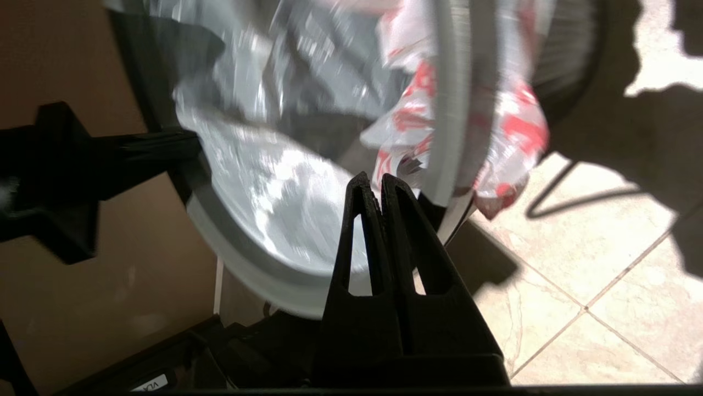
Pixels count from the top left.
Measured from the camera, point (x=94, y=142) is 23.5 centimetres away.
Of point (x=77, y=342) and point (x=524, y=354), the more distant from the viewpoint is point (x=77, y=342).
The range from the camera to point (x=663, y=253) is 29.5 centimetres.
